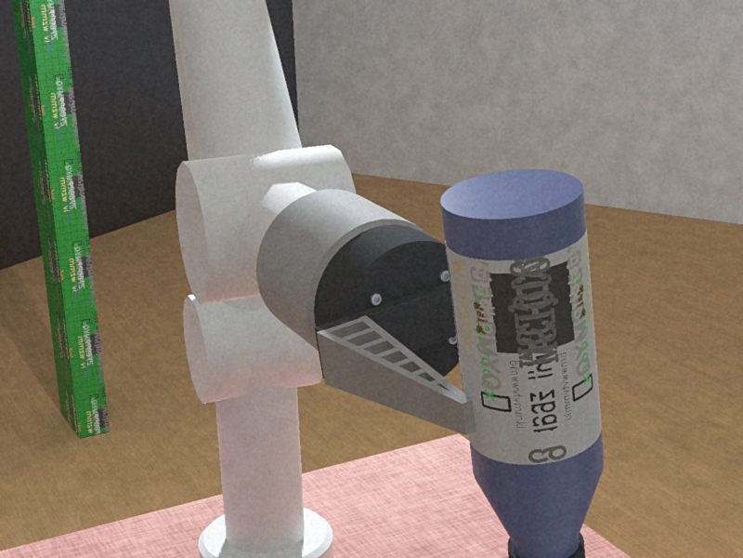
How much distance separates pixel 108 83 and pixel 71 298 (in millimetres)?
1672

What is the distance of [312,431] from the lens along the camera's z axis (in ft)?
9.141

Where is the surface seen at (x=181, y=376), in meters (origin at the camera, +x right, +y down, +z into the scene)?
(-0.453, 0.231, 3.104)

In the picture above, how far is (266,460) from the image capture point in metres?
0.909

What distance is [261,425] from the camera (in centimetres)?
90.0

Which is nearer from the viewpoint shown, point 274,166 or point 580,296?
point 580,296

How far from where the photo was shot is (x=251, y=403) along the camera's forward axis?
89.4cm

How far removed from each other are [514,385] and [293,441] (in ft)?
1.581

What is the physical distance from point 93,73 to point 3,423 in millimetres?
1600

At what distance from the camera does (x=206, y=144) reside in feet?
2.341

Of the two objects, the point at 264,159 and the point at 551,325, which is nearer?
the point at 551,325

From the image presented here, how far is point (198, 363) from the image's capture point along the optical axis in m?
0.894

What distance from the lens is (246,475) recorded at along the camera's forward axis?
0.913 metres

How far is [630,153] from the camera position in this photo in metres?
4.306

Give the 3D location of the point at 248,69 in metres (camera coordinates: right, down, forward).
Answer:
(-0.070, -0.118, 0.737)

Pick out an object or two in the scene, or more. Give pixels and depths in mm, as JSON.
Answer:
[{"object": "bottle", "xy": [527, 352], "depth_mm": 450}]

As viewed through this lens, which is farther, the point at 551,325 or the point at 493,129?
the point at 493,129

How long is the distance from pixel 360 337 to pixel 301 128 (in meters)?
4.590
